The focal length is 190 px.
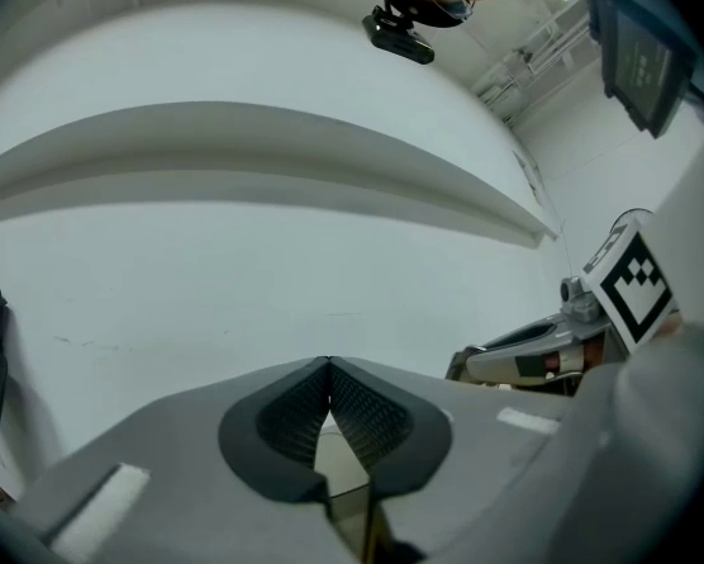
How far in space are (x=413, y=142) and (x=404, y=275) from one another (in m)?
0.401

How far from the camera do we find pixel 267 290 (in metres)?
0.399

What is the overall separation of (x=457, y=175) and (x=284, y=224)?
25.04 inches

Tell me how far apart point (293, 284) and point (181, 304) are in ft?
0.824

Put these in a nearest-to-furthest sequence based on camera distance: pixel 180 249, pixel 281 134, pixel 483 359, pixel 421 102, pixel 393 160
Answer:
pixel 483 359, pixel 180 249, pixel 281 134, pixel 393 160, pixel 421 102

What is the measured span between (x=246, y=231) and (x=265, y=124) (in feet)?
0.857

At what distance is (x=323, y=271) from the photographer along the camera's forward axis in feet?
1.521

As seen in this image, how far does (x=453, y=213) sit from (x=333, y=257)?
24.08 inches

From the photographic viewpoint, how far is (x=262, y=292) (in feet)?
1.296

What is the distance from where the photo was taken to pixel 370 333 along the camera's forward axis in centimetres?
49.4

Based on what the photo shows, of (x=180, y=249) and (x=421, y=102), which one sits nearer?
(x=180, y=249)

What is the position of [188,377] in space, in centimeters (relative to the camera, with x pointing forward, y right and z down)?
(29.8, -33.6, 20.7)

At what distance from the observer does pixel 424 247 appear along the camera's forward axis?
633 millimetres

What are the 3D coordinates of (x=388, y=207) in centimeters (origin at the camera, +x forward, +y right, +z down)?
(58.9, 12.0, -24.1)

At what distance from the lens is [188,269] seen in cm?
32.7

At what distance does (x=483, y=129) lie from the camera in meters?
0.889

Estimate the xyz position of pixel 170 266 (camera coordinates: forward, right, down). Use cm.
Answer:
(30.9, -39.0, -2.7)

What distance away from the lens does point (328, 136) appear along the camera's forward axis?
406 mm

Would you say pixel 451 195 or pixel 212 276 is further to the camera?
pixel 451 195

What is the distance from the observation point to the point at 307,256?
45.0 centimetres

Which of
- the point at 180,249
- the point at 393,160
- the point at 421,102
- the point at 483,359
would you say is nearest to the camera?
the point at 483,359

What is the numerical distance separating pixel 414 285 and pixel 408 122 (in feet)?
1.737
